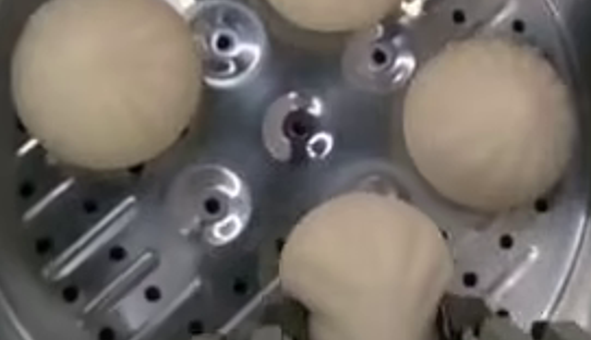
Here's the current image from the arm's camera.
(1) Depth of point (570, 131) from the viewer? Report lengths in centimetres.
Solution: ~29.8 centimetres.
(2) Point (273, 20): less than 48 centimetres from camera? Yes or no?
Solution: Yes.
(3) Am I right that point (533, 75) is closer to the camera than point (404, 57), or not? Yes or no?
Solution: Yes.
(4) depth of point (570, 120)
Report lengths in centimetres.
Solution: ~29.7 centimetres.
(5) Between point (570, 120) and point (570, 131), what's the distance? Report lengths in centimetres.
Solution: ~0.5 centimetres.
